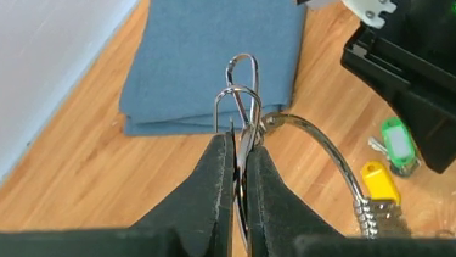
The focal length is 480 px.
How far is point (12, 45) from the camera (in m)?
0.69
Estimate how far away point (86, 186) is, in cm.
62.7
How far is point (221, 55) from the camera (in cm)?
57.8
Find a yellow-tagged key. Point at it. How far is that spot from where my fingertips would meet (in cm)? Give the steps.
Where the fingertips would meet: at (241, 151), depth ≈ 14.9 cm
Yellow-tagged key: at (377, 179), depth ≈ 42.2 cm
Forward = object depth − fingertip depth = 42.2 − 14.9 = 27.3 cm
Right of the fingertips ≈ 12.0 cm
Down from the fingertips ≈ 5.9 cm
Straight-line distance = √(forward² + right² + down²) = √(27.3² + 12.0² + 5.9²) = 30.4 cm
